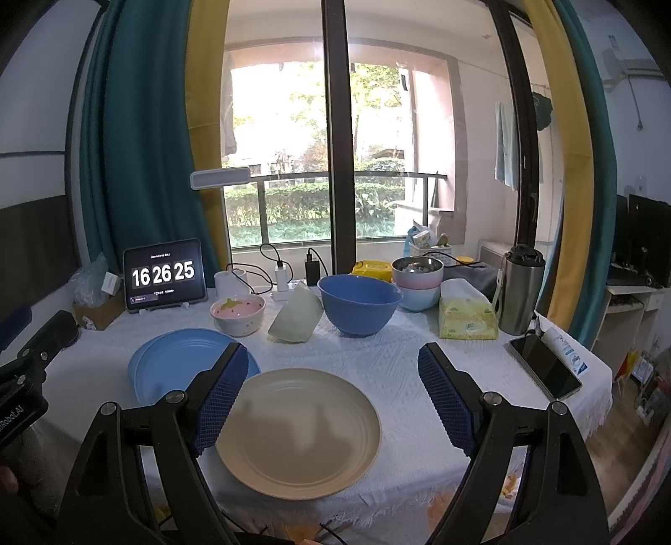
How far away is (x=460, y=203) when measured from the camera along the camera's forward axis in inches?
85.47

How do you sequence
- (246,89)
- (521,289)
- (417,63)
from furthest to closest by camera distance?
(417,63), (246,89), (521,289)

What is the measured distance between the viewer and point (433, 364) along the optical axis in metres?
0.097

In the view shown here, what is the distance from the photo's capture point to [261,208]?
6.946 ft

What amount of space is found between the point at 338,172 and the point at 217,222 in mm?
386

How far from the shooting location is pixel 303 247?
223.1 cm

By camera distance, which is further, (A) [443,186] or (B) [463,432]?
(A) [443,186]

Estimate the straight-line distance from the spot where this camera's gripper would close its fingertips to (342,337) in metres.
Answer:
0.375

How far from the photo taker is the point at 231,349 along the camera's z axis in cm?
10.2

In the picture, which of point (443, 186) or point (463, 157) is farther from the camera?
point (443, 186)

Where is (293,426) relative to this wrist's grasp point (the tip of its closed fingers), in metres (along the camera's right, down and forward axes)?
(-0.049, 0.153, 0.151)

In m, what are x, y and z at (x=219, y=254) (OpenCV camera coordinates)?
(-0.323, -0.055, 0.685)

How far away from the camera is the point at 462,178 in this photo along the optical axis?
2080 mm

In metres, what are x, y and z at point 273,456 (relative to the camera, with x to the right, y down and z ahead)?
(-0.066, 0.206, 0.232)

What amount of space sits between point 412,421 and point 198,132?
0.766 m

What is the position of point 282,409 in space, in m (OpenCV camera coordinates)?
(-0.067, 0.180, 0.305)

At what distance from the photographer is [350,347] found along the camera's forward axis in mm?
459

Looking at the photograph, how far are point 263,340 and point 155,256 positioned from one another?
41.7 centimetres

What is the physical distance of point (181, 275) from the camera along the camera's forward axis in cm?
62.4

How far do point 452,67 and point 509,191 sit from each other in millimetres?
1368

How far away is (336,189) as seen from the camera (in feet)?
2.525

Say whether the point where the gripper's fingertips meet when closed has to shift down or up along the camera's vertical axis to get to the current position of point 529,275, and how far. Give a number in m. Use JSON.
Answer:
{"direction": "up", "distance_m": 0.034}

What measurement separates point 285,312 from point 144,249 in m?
0.501

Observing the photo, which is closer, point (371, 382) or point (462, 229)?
point (371, 382)

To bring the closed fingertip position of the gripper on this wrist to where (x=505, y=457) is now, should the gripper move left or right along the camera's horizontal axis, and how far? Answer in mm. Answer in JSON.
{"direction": "right", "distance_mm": 45}

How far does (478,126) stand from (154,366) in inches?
109.87

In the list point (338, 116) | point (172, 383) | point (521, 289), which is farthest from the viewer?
point (338, 116)
